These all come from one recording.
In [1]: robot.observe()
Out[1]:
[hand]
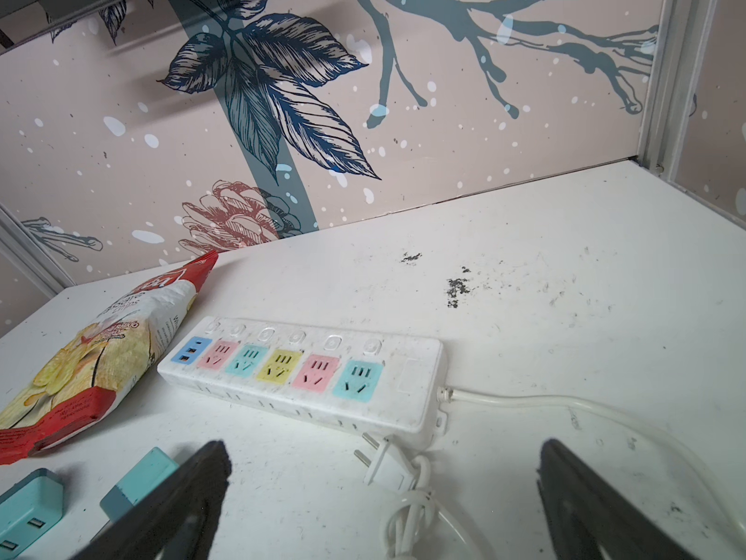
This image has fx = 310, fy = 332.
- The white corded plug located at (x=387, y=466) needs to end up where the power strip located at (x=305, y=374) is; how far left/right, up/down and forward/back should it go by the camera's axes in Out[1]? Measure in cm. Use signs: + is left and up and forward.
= [7.0, 3.5, 7.0]
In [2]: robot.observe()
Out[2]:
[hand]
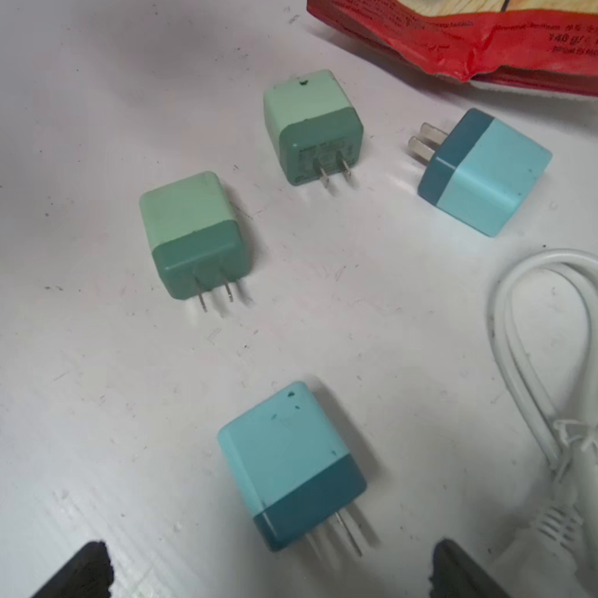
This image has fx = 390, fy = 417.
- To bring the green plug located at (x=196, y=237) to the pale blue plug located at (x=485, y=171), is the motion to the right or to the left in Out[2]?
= right
